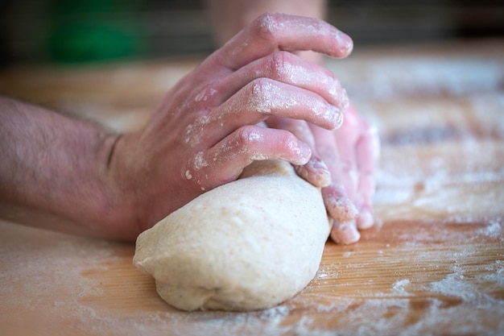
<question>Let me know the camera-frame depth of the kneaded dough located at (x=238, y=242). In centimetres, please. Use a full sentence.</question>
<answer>The estimated depth of the kneaded dough located at (x=238, y=242) from the camera is 62.2 centimeters.</answer>
